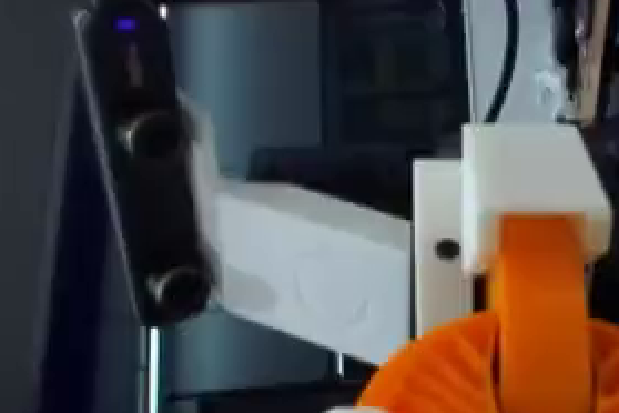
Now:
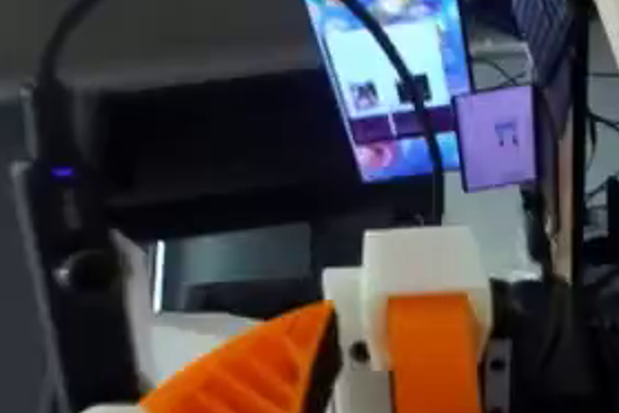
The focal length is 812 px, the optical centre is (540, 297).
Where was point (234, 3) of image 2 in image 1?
out of view
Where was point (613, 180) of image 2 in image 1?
out of view
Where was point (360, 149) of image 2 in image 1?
out of view
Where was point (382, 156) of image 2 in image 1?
out of view
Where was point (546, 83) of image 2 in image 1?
out of view
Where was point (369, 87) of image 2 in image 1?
out of view
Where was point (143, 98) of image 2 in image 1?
out of view
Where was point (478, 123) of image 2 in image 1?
out of view
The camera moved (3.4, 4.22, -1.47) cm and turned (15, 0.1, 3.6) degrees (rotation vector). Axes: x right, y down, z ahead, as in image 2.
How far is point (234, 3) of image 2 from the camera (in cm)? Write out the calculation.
Same point in image 1: out of view, so can't triangulate
Depth ≈ 178.6 cm
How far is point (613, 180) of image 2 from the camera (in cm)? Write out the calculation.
Same point in image 1: out of view, so can't triangulate
Depth ≈ 142.3 cm
